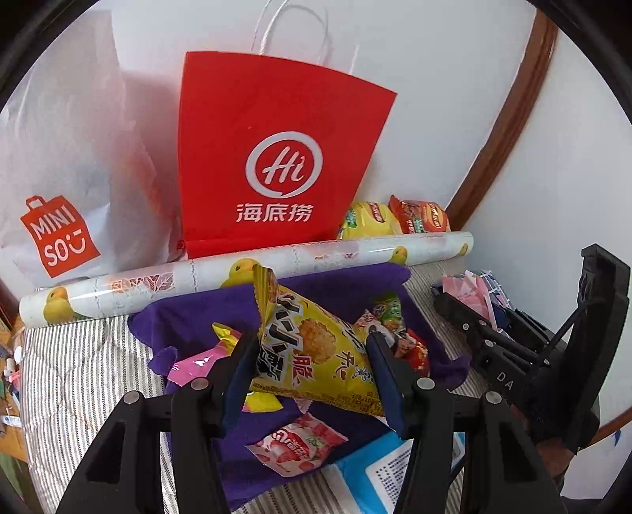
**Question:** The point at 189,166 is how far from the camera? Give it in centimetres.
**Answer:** The camera is 20.0 centimetres from the point at 189,166.

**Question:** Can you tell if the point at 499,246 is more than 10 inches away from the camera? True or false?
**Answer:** true

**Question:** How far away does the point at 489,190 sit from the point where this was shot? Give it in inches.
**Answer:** Roughly 20.8 inches.

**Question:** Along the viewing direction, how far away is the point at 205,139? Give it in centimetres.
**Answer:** 18.5 centimetres from the camera.

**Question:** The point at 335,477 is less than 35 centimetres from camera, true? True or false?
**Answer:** true

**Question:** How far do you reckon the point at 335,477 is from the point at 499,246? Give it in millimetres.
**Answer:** My estimate is 687 millimetres.

